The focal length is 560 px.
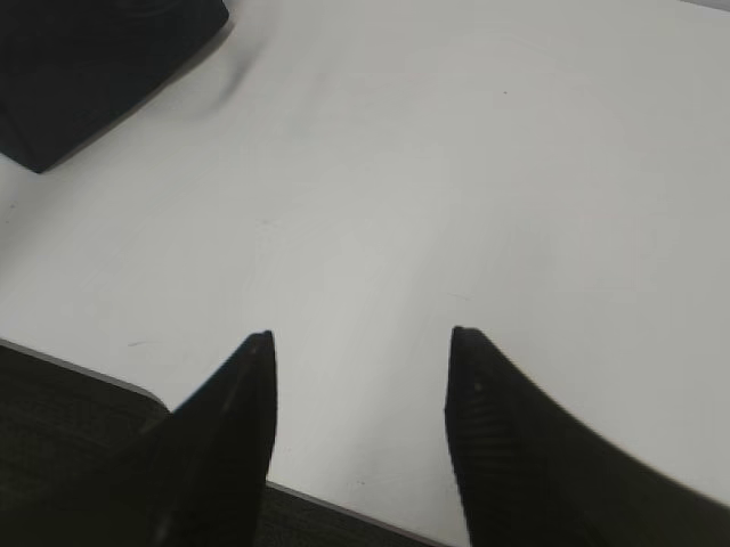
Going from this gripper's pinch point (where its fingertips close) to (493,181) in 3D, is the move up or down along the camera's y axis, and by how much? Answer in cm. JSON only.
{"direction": "up", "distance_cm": 8.3}

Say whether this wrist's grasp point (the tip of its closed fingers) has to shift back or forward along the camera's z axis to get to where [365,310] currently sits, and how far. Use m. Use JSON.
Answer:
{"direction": "forward", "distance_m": 0.260}

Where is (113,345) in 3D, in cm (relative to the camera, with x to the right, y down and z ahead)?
(-16.2, 5.9, 35.9)

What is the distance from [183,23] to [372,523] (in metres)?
0.418

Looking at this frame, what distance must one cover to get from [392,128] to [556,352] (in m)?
0.232

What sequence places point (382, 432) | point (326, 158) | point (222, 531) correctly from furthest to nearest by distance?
point (326, 158)
point (382, 432)
point (222, 531)

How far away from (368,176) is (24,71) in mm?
265

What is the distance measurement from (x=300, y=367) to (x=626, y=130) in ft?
1.155

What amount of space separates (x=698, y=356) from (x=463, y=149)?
0.755ft

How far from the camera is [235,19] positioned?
0.562m

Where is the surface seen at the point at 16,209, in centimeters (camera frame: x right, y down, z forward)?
(-26.0, -3.2, 41.8)

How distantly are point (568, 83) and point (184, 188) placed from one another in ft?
1.179

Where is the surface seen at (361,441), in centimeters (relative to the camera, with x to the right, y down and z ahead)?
(-0.4, 11.1, 33.1)

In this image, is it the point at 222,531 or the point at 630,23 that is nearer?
the point at 222,531

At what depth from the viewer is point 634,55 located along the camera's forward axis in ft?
1.823

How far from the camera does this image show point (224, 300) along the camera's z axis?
0.381 meters

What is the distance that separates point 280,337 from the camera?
14.44 inches

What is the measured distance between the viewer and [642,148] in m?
0.481

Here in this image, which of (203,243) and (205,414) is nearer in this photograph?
(205,414)

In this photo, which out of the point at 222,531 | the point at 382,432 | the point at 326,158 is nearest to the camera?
the point at 222,531

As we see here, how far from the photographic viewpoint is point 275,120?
1.587ft

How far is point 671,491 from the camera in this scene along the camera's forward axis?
0.066 metres

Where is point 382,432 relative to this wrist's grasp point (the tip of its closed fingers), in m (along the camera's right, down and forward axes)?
(0.010, 0.082, 0.213)

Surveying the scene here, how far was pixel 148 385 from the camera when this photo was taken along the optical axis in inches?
13.60

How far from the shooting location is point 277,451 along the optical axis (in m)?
0.326

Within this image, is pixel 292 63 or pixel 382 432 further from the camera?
pixel 292 63

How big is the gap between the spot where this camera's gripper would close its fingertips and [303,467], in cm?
22.6
